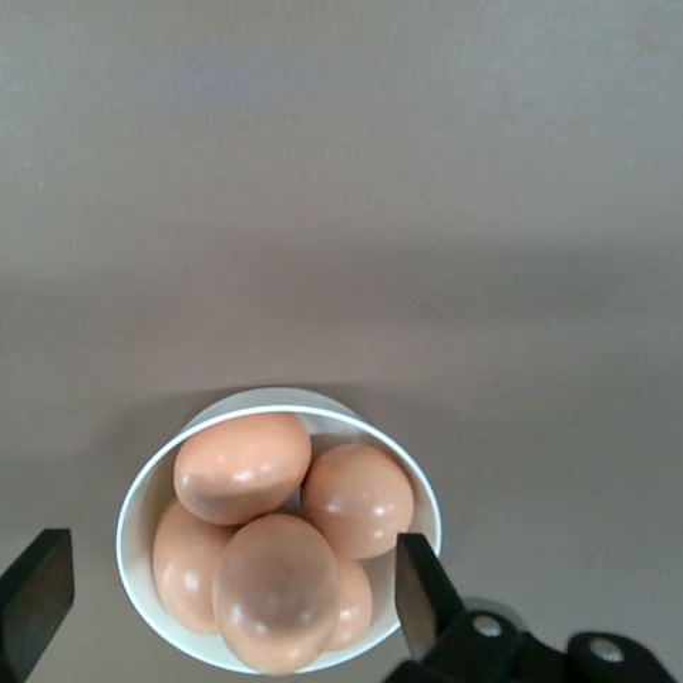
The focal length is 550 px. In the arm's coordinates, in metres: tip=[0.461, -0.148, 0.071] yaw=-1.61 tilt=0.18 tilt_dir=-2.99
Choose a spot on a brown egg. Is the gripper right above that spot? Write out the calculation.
Brown egg: at (238, 468)
Going straight down, the gripper lands at: (240, 483)
Error right in the picture ≈ 0.000 m
Error up in the picture ≈ 0.005 m
Picture right, in the arm's axes = (cos(yaw), sin(yaw)) = (cos(-1.61), sin(-1.61)) = (-0.039, -0.999)
Picture up, in the arm's axes = (-sin(yaw), cos(yaw)) = (0.999, -0.039)
Move = error right × picture right + error up × picture up = 0.000 × (-0.039, -0.999) + 0.005 × (0.999, -0.039) = (0.005, 0.000) m
Target = tip + move = (0.461, -0.148) + (0.005, 0.000) = (0.466, -0.148) m
Length of the move = √(0.005² + 0.000²) = 0.005 m
Lined up (within 0.02 m)? 0.005 < 0.02, so yes
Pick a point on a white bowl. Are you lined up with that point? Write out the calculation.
White bowl: at (134, 562)
Going straight down, the gripper lands at: (240, 483)
Error right in the picture ≈ -0.042 m
Error up in the picture ≈ -0.037 m
Picture right, in the arm's axes = (cos(yaw), sin(yaw)) = (cos(-1.61), sin(-1.61)) = (-0.039, -0.999)
Picture up, in the arm's axes = (-sin(yaw), cos(yaw)) = (0.999, -0.039)
Move = error right × picture right + error up × picture up = -0.042 × (-0.039, -0.999) + (-0.037) × (0.999, -0.039) = (-0.035, 0.043) m
Target = tip + move = (0.461, -0.148) + (-0.035, 0.043) = (0.426, -0.105) m
Length of the move = √((-0.035)² + 0.043²) = 0.055 m
Lined up (within 0.02 m)? 0.055 ≥ 0.02, so no
